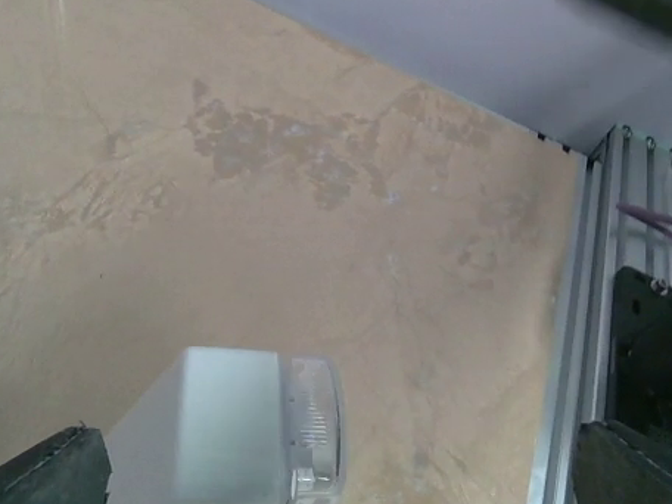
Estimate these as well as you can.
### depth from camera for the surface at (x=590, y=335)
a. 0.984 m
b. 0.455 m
b

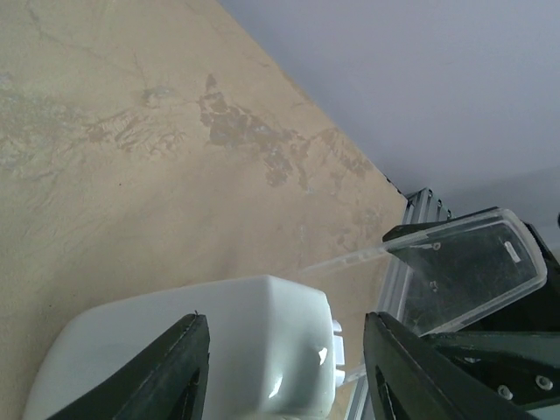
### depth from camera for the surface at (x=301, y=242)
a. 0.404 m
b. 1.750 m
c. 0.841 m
a

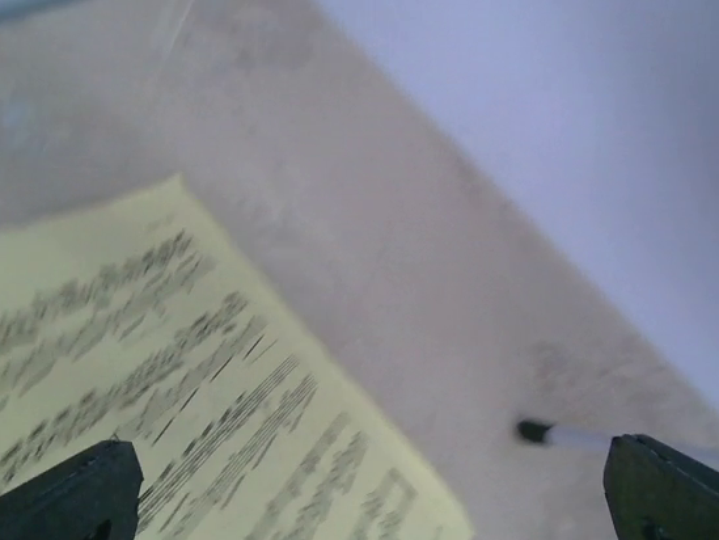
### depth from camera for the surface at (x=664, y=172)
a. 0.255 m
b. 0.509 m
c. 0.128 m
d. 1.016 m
b

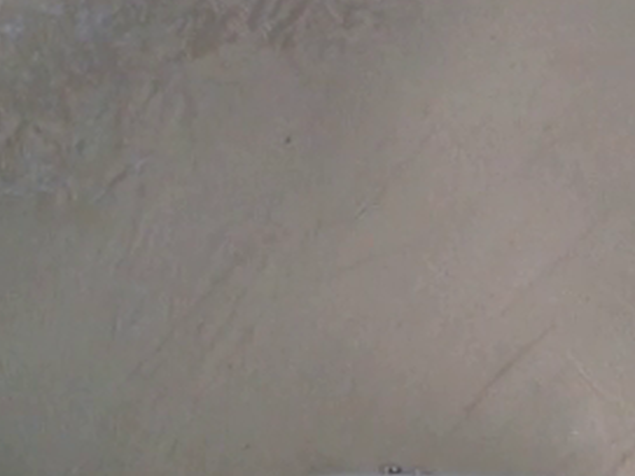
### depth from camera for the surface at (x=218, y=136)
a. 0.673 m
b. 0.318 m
b

